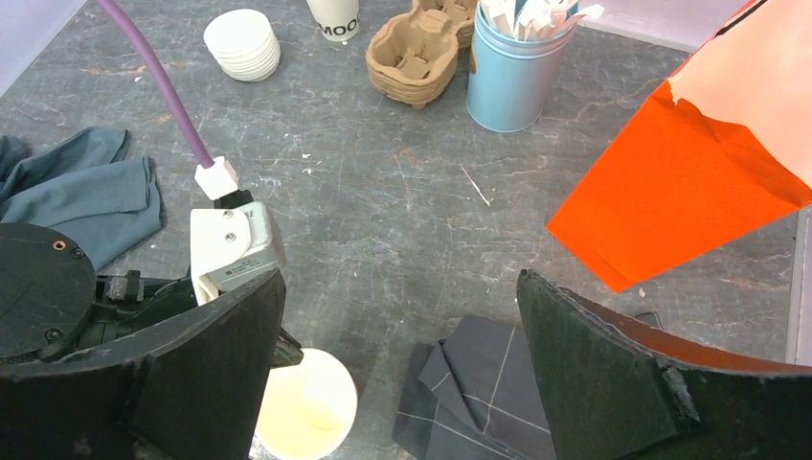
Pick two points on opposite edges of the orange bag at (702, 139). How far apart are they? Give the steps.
Real size ≈ 11.0 cm
Edge pixels: (656, 90), (777, 219)
Apparent size = √((777 - 656)² + (219 - 90)²) = 177 px
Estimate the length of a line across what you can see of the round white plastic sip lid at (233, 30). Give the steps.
Real size ≈ 9.4 cm
Edge pixels: (204, 34), (270, 27)
Apparent size = √((270 - 204)² + (34 - 27)²) = 66 px
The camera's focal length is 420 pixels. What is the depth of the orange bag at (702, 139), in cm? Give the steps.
Depth = focal length × real size / apparent size = 420 × 11.0 / 177 = 26.1 cm
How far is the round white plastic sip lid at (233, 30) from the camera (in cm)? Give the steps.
Depth = focal length × real size / apparent size = 420 × 9.4 / 66 = 59.8 cm
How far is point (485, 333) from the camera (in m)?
0.43
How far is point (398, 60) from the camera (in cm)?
56.2
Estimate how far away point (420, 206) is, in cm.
52.7
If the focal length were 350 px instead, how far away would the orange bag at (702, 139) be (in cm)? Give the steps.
Depth = focal length × real size / apparent size = 350 × 11.0 / 177 = 21.8 cm
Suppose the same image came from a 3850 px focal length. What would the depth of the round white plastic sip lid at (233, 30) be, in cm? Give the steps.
Depth = focal length × real size / apparent size = 3850 × 9.4 / 66 = 548.3 cm
